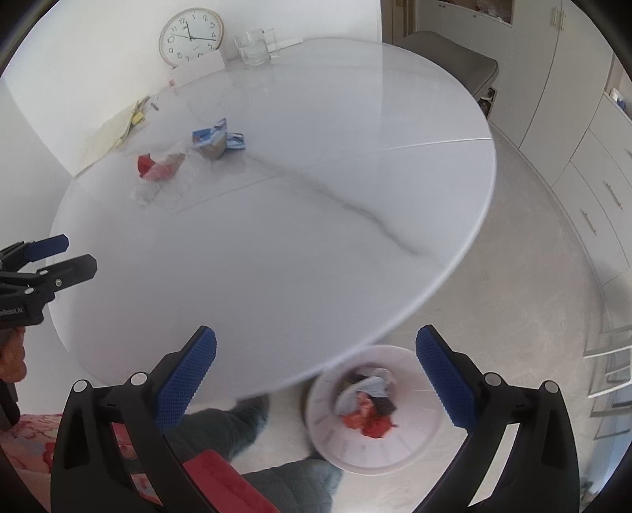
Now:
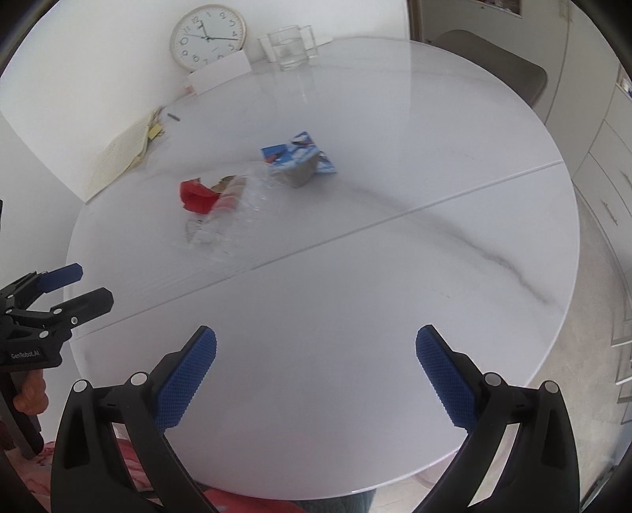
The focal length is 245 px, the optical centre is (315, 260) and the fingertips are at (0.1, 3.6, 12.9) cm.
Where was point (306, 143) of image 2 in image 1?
[221, 126]
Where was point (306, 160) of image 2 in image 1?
[218, 139]
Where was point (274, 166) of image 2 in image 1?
[194, 144]
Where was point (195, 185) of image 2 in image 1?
[147, 158]
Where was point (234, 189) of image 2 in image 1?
[173, 162]
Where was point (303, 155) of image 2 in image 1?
[217, 135]
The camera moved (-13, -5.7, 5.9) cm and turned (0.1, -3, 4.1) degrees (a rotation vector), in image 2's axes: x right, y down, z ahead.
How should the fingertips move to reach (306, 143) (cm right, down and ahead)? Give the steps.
In image 1: (221, 126)
Lens distortion: too large to triangulate
Depth by eye ≈ 26.3 cm
Right of the camera ≈ -1.0 cm
Down from the camera ≈ -13.7 cm
Offset = (right, down, depth) − fingertips = (-1.0, -13.7, 26.3) − (0.1, 3.6, 12.9) = (-1.1, -17.3, 13.4) cm
Between the fingers? no
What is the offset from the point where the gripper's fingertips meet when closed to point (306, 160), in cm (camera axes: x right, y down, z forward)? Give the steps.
In image 1: (218, 139)
Lens distortion: too large to triangulate
Depth by eye ≈ 25.6 cm
Right of the camera ≈ -1.0 cm
Down from the camera ≈ -11.1 cm
Offset = (right, down, depth) − fingertips = (-1.0, -11.1, 25.6) − (0.1, 3.6, 12.9) = (-1.1, -14.7, 12.7) cm
Between the fingers? no
